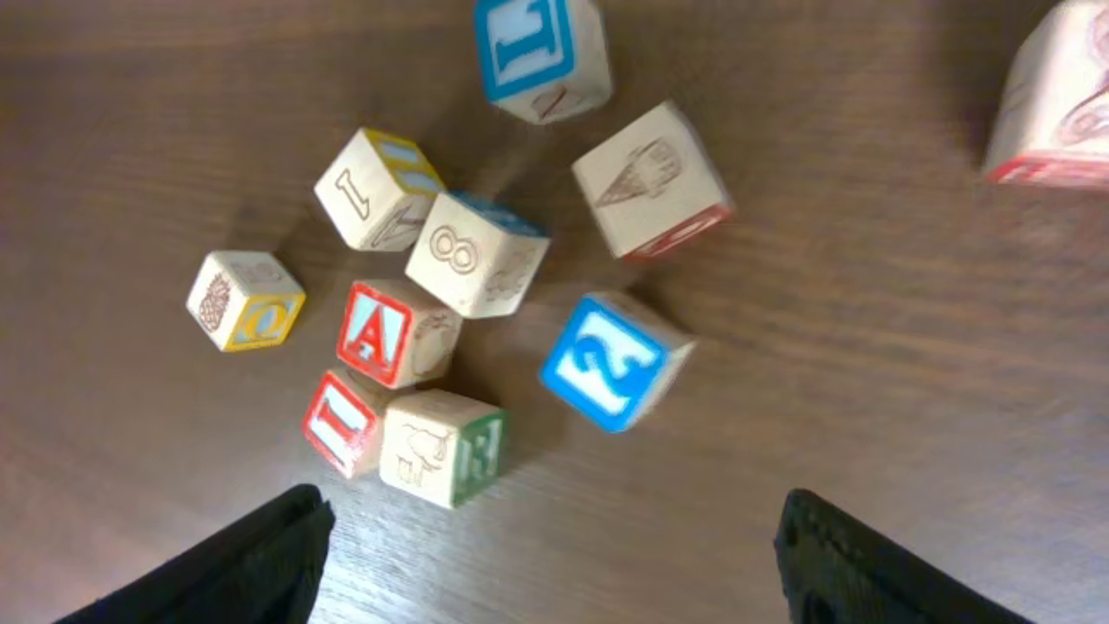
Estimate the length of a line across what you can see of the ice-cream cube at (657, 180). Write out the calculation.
Real size ≈ 3.4 cm
Endpoints: (594, 215), (703, 155)
Apparent size = √((703 − 594)² + (215 − 155)²) = 124 px
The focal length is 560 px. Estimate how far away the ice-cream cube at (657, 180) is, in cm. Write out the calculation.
Depth = focal length × real size ÷ apparent size = 560 × 3.4 ÷ 124 = 15.4 cm
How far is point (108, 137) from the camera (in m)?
0.335
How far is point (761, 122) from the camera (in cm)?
17.0
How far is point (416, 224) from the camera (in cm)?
21.6
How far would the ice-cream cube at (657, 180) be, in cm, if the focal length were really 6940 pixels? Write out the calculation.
Depth = focal length × real size ÷ apparent size = 6940 × 3.4 ÷ 124 = 190.3 cm
